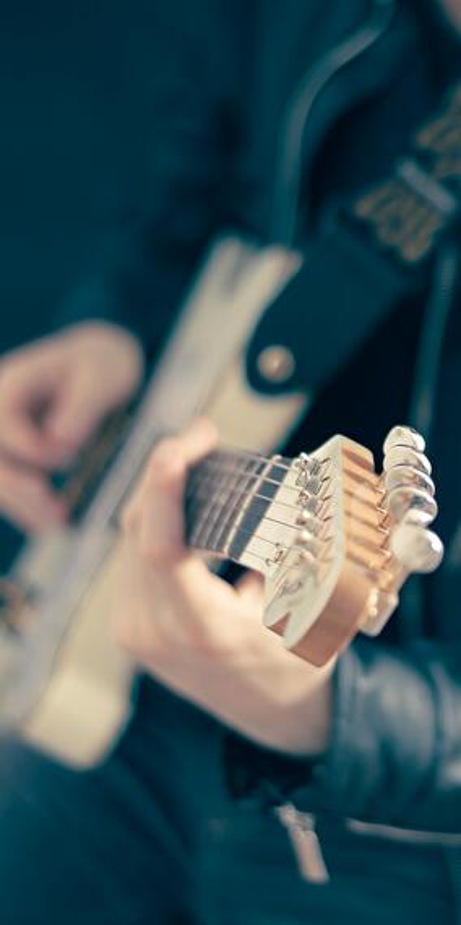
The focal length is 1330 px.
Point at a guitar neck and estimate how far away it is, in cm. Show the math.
Pixel: (231, 500)
Edge pixels: (203, 550), (257, 455)
Size in the image = sqrt((257 - 203)**2 + (550 - 455)**2) = 109 px
Physical size ~ 4.8 cm
Distance = focal length * physical size / size in the image = 1330 * 4.8 / 109 = 58.6 cm
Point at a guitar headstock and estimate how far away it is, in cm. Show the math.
Pixel: (348, 541)
Edge pixels: (294, 651), (403, 427)
Size in the image = sqrt((403 - 294)**2 + (651 - 427)**2) = 249 px
Physical size ~ 8.8 cm
Distance = focal length * physical size / size in the image = 1330 * 8.8 / 249 = 47.0 cm
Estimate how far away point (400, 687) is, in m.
0.617
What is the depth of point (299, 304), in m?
0.743
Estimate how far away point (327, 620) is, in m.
0.459
